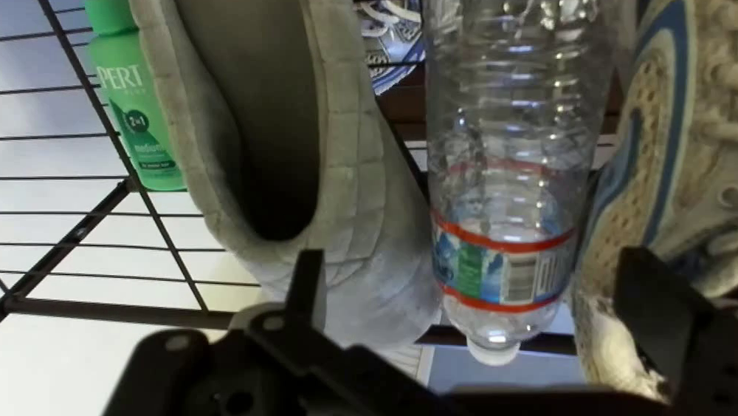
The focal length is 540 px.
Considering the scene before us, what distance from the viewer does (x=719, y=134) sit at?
0.475ft

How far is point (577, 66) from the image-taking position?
183 millimetres

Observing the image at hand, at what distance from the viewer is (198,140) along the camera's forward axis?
221 millimetres

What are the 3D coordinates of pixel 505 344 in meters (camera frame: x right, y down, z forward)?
(0.064, 0.064, 0.253)

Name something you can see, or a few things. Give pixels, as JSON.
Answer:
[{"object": "clear plastic water bottle", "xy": [515, 101]}]

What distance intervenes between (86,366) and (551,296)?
940 mm

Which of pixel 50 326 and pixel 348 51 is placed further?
pixel 50 326

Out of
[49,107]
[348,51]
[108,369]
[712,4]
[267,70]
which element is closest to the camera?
[712,4]

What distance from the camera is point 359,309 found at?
24.4 cm

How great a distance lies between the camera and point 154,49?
212 mm

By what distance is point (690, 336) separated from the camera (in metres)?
0.12

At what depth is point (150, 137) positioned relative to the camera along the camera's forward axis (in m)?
0.27

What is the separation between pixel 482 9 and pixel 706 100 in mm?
76

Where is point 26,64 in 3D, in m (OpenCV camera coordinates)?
(-0.498, -0.208, 0.786)

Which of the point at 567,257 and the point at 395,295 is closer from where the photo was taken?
the point at 567,257

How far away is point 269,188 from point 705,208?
0.587 ft

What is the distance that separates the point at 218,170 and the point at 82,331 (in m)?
0.85

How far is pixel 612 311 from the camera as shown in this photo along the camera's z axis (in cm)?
18.0
